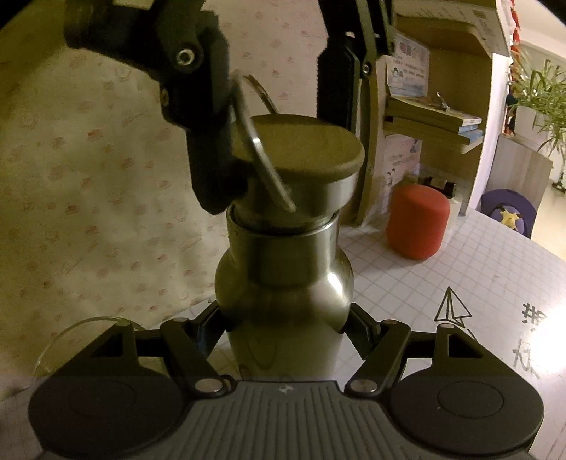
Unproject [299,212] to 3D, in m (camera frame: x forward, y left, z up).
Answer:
(0.080, -0.004, 0.009)

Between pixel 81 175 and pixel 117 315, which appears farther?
pixel 117 315

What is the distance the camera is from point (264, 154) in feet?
0.227

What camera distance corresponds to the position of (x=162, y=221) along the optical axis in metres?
0.206

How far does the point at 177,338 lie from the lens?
8.3cm

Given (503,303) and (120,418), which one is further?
(503,303)

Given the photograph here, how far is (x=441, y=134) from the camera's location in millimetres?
259

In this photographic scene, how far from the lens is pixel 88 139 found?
13.2 centimetres

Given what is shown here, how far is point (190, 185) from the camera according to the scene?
208 mm

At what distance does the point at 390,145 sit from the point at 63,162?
0.388 metres

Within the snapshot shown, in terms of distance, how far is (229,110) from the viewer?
0.064m

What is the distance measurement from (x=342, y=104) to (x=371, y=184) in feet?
0.905

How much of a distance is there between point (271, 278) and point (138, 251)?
0.159 meters

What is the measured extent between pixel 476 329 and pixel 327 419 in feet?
0.890

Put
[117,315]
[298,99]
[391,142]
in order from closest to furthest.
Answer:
[117,315]
[298,99]
[391,142]

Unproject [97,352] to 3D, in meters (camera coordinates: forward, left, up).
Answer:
(0.064, 0.060, -0.035)

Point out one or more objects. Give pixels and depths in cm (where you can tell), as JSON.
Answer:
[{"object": "wire loop handle", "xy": [261, 151]}, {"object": "red cylinder", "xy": [417, 222], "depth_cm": 29.1}, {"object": "table", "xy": [424, 283], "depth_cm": 28.8}, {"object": "bookshelf", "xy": [463, 79], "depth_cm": 30.5}, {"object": "steel bottle", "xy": [283, 283], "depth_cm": 10.0}]

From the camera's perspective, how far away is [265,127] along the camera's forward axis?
0.314 feet
